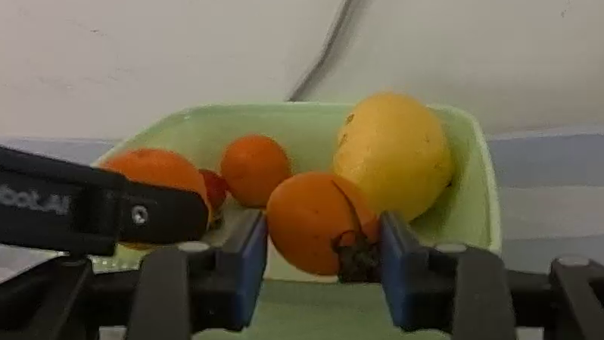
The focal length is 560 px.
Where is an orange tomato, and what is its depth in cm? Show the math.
Position in the image: (254, 166)
Edges: (231, 193), (275, 140)
Apparent size = sqrt((275 - 231)**2 + (193 - 140)**2) = 69 px
Real size ~ 3.6 cm
Depth = focal length * real size / apparent size = 560 * 3.6 / 69 = 29.2 cm
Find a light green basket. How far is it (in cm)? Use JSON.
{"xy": [309, 323], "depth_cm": 16.3}
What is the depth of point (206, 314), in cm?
8.9
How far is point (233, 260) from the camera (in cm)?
9.9
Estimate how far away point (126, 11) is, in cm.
39.9
